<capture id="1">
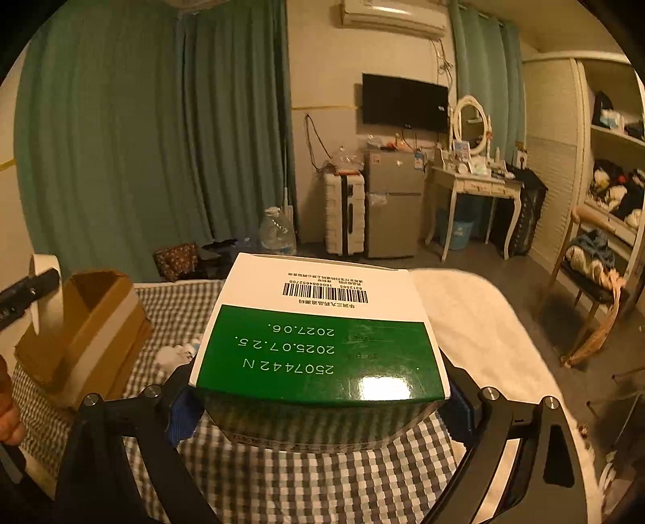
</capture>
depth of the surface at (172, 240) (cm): 167
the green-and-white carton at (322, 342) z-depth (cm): 8
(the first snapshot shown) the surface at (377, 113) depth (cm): 158
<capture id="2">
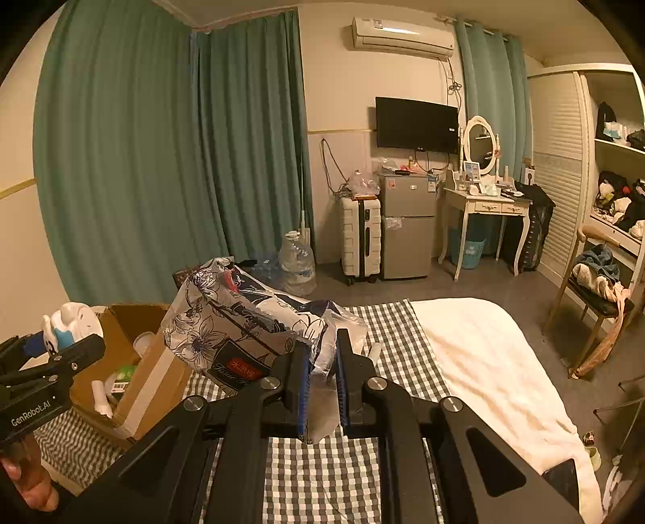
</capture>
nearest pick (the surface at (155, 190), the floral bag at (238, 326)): floral bag at (238, 326)
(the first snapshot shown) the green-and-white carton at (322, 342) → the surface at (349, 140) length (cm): 199
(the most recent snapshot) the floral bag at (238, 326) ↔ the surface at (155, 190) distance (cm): 162
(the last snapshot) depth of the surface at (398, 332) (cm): 52
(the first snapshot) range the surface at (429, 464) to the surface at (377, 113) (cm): 199
